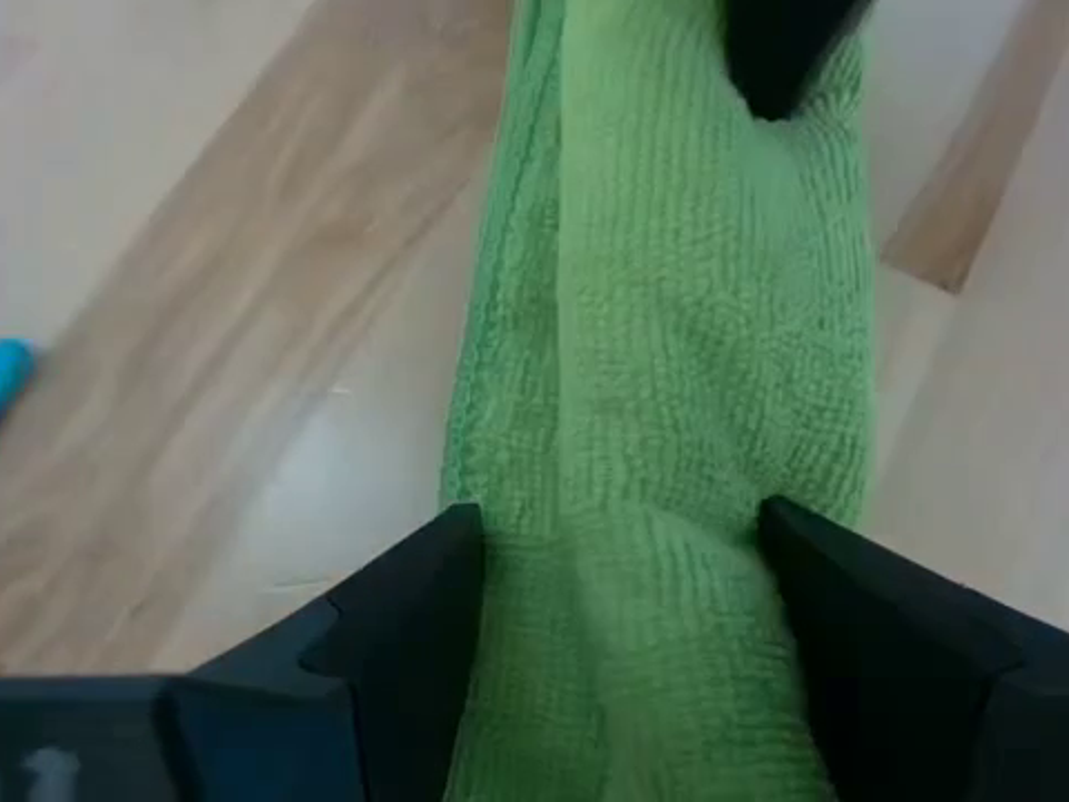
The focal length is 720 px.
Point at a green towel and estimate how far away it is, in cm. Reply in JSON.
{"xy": [662, 402], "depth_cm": 9.9}
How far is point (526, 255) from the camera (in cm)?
11.6
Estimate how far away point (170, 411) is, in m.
0.117
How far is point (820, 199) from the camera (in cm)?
11.3
